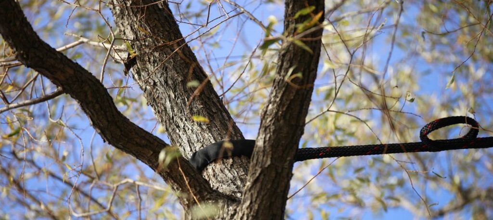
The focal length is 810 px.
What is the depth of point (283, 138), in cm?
149.7
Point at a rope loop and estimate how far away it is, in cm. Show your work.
Position in the image: (446, 123)
Endpoints: (419, 135), (478, 124)
Size in the image = √((478 − 419)² + (135 − 124)²) = 60 px
Real size ≈ 13.0 cm
Distance = focal length × real size / size in the image = 810 × 13.0 / 60 = 175.5 cm
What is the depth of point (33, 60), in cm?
149.8
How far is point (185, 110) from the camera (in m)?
1.819
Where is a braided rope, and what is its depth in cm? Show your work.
Position in the image: (407, 147)
Endpoints: (294, 157), (491, 136)
Size in the image = √((491 − 294)² + (157 − 136)²) = 198 px
Real size ≈ 42.9 cm
Distance = focal length × real size / size in the image = 810 × 42.9 / 198 = 175.5 cm
